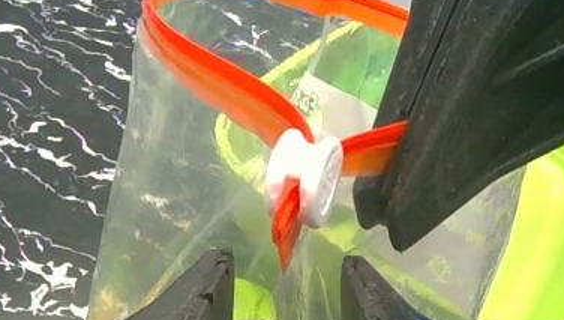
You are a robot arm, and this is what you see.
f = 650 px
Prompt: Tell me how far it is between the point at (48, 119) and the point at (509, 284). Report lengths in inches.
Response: That's roughly 15.4 inches.

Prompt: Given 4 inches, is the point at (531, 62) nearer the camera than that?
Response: no

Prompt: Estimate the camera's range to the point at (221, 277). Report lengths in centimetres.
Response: Around 12.5 centimetres.

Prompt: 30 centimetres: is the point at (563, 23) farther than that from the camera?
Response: no

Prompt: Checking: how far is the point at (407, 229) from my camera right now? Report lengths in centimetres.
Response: 13.1 centimetres.

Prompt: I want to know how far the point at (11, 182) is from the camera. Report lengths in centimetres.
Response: It's roughly 47.1 centimetres from the lens.

